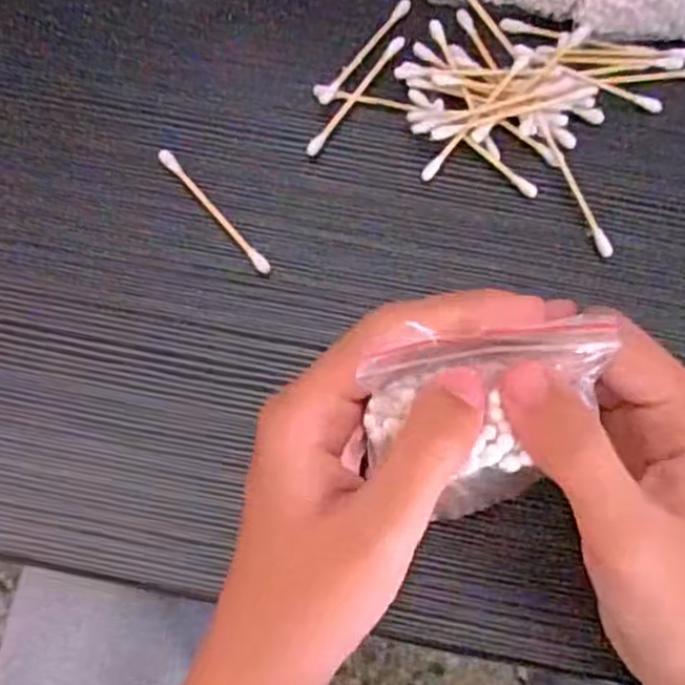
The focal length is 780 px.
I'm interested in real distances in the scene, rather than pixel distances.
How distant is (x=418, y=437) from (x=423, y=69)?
7.61 inches

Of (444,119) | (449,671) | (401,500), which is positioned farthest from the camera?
(449,671)

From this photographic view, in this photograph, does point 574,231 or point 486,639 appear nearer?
point 486,639

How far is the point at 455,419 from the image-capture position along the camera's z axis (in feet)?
0.679

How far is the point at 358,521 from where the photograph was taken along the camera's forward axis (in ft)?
0.664

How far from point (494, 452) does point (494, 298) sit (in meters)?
0.044

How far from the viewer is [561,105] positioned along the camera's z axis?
0.331 metres

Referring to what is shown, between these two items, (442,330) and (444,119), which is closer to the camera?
(442,330)

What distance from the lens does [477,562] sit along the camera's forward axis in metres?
0.272

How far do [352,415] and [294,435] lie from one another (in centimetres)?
1.7

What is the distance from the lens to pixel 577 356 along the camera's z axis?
22.0 cm

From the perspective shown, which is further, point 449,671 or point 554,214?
point 449,671

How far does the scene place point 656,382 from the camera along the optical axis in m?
0.225

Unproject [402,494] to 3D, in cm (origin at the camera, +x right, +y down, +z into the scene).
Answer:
(1.6, 4.0, 20.3)

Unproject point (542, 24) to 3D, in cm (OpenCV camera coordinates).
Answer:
(9.0, -14.3, 35.7)

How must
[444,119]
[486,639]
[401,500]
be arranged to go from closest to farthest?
[401,500] → [486,639] → [444,119]

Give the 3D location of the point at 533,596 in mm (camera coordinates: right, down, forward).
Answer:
(65, 86, 263)

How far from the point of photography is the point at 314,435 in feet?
0.694

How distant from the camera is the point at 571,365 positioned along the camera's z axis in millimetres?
220

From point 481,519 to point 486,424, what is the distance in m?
0.067

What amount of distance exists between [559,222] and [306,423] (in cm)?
16.8

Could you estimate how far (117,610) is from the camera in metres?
0.276
